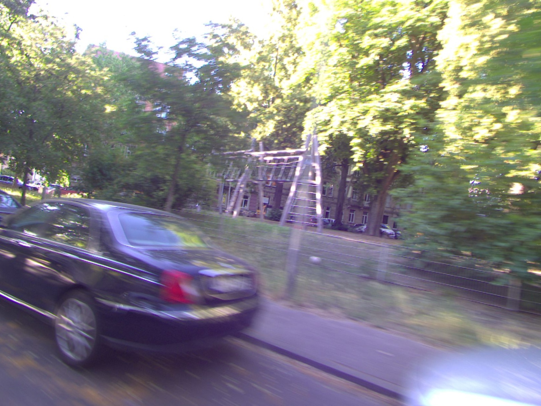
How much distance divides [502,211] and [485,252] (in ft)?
5.40

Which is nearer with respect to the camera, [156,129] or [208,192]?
[156,129]

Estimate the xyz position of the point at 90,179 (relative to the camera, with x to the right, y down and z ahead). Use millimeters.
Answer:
(-7299, -893, 13969)

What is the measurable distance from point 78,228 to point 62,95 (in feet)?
39.8

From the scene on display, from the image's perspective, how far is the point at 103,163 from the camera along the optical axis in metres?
14.2

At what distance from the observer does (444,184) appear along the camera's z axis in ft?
26.0

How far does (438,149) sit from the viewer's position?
26.4ft

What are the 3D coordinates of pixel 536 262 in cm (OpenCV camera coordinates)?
(493, 105, 594)

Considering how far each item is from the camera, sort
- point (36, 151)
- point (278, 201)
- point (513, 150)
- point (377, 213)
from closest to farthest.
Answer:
1. point (513, 150)
2. point (36, 151)
3. point (377, 213)
4. point (278, 201)

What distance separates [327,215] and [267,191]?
11.6m

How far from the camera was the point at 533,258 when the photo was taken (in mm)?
5956

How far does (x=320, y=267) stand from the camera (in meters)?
8.24

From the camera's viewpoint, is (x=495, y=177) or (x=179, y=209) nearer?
(x=495, y=177)

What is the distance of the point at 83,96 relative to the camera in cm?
1320

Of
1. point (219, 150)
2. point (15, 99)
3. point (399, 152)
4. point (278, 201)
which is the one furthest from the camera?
point (278, 201)

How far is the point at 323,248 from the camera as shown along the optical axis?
32.9 ft

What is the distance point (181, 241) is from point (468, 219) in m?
7.75

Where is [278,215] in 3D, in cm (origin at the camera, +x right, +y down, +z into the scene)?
(66, 100, 2660)

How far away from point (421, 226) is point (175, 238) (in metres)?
6.74

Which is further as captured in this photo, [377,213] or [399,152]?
[377,213]

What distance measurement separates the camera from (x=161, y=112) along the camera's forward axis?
8.64 meters

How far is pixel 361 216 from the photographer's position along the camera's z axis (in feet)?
190

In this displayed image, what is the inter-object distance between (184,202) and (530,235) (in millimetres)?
10623
